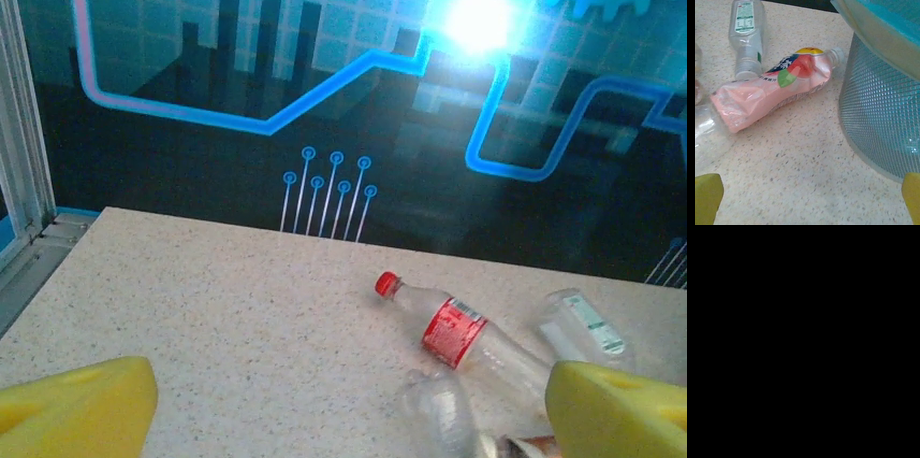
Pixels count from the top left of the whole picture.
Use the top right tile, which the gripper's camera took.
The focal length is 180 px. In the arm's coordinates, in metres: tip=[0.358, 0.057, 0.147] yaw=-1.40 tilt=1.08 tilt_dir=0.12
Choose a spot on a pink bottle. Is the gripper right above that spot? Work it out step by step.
Pink bottle: pixel (771, 91)
Spot straight below the gripper: (802, 215)
Gap right in the picture ≈ -0.041 m
Gap up in the picture ≈ 0.128 m
Picture right, in the arm's axes = (cos(yaw), sin(yaw)) = (cos(-1.40), sin(-1.40)) = (0.170, -0.985)
Picture up, in the arm's axes = (-sin(yaw), cos(yaw)) = (0.985, 0.170)
Move = gap right * picture right + gap up * picture up = -0.041 * (0.170, -0.985) + 0.128 * (0.985, 0.170) = (0.119, 0.062) m
Target = tip + move = (0.358, 0.057) + (0.119, 0.062) = (0.477, 0.119) m
Length of the move = sqrt(0.119^2 + 0.062^2) = 0.134 m
Lined up (within 0.02 m)? 0.134 >= 0.02, so no
